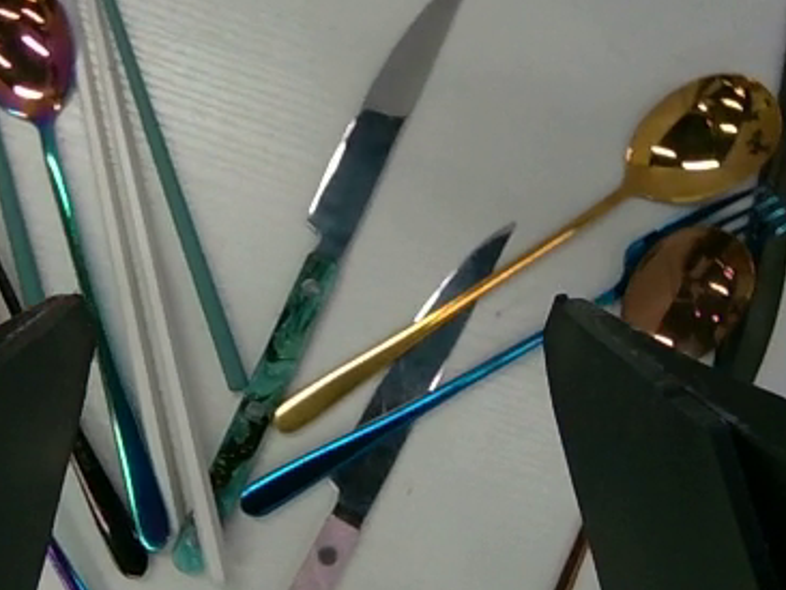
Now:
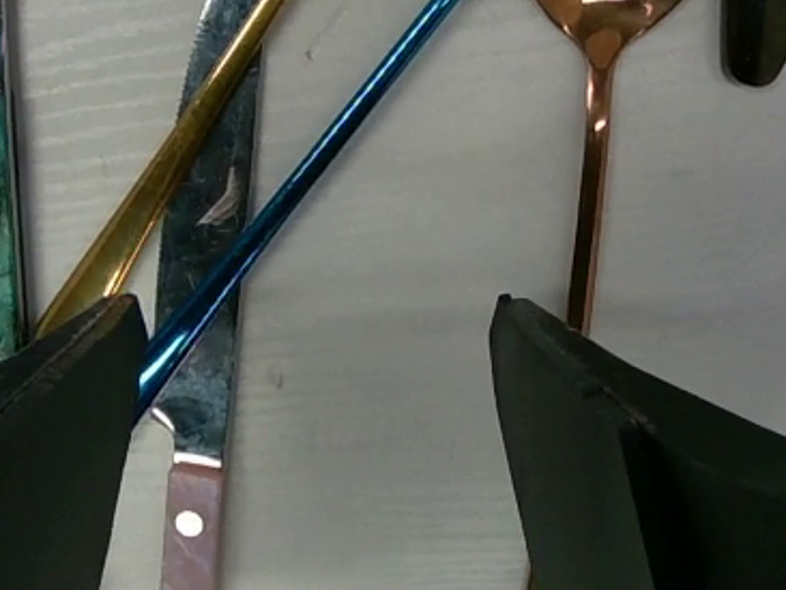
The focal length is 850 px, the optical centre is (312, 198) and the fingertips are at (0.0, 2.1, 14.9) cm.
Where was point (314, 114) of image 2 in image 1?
[486, 349]
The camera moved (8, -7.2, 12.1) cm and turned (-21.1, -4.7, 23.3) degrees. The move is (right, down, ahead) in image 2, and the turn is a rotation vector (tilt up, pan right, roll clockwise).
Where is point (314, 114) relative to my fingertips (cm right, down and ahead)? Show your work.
Same point in image 1: (486, 349)
Lens distortion: small
Corrected for the turn = (486, 349) rotated by (21.1, 4.7, -23.3) degrees = (546, -59)
Shift in x = 546 − 314 = 232 px
Pixels from centre = 546 − 312 = 234 px
Depth = (focal length × move right − pixels from centre × move ahead) / shift = (850 × 8 − 234 × 12.1) / 232 = (6800 − 2831.4) / 232 = 3968.6 / 232 = 17.1 cm
Right of the camera = (x − centre x) × depth / focal length = (314 − 312) × 17.1 / 850 = 0.0 cm
Down from the camera = (y − centre y) × depth / focal length = (114 − 198) × 17.1 / 850 = -1.7 cm
From the fingertips = (right, down, depth) − fingertips = (0.0, -1.7, 17.1) − (0.0, 2.1, 14.9) = (0.0, -3.8, 2.2) cm
Would the fingertips close on that exact spot? no
